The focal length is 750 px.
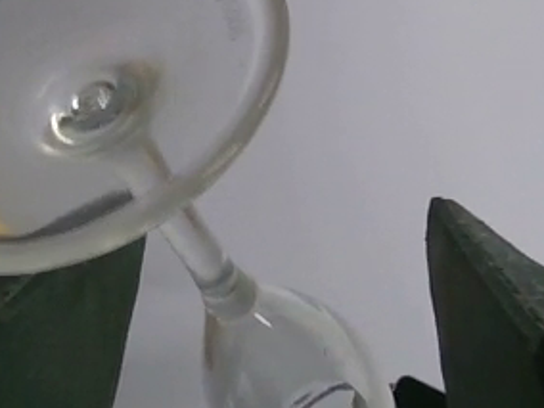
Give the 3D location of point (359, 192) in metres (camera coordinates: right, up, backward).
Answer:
(0.082, 0.012, -0.703)

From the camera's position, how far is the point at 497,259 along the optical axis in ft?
0.377

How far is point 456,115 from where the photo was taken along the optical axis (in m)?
0.693

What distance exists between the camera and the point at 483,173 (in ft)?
2.304

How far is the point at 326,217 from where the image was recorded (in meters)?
0.706

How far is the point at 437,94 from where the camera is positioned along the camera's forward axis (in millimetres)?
689

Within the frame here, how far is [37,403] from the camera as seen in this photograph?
10.1 centimetres

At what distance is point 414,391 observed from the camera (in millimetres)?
407

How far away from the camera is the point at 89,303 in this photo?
0.390 ft

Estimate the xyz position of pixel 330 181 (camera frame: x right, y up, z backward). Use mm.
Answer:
(55, 22, -700)

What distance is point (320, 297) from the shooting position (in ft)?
2.353

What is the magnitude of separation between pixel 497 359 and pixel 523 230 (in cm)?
64.3

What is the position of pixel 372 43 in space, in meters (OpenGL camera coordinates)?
(0.093, 0.149, -0.680)

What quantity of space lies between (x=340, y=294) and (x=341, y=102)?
0.591 feet
